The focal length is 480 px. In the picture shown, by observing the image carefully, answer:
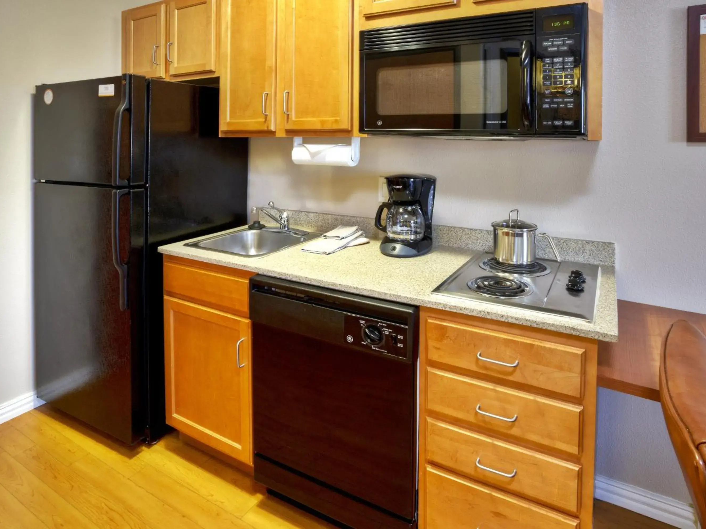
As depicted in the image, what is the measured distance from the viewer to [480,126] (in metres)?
1.44

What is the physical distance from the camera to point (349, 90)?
1.74 meters

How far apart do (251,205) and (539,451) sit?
70.2 inches

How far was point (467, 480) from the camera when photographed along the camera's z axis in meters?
1.37

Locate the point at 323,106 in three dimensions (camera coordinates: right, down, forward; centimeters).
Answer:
(-11, -59, 180)

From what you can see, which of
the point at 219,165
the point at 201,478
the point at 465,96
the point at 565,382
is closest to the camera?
the point at 565,382

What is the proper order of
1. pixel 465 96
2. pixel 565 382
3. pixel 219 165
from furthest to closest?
pixel 219 165 → pixel 465 96 → pixel 565 382

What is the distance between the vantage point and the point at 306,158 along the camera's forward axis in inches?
80.3

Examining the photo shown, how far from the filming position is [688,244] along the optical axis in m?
1.52

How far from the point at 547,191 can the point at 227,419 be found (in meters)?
1.47

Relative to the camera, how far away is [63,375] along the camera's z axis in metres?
2.24

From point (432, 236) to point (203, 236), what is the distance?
1.03m

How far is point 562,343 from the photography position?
1.18 metres

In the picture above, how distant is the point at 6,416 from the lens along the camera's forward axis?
2.28 m

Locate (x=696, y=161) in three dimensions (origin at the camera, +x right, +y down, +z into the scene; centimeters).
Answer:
(106, -32, 147)

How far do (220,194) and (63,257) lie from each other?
28.9 inches

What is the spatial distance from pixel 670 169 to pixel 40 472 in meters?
2.55

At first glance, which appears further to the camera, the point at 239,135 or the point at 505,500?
the point at 239,135

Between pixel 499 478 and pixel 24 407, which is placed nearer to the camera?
pixel 499 478

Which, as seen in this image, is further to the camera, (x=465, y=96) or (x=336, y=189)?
(x=336, y=189)

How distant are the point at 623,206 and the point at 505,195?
1.29 ft

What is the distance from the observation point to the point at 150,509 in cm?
175

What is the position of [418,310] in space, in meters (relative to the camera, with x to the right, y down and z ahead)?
(0.19, 0.13, 1.37)
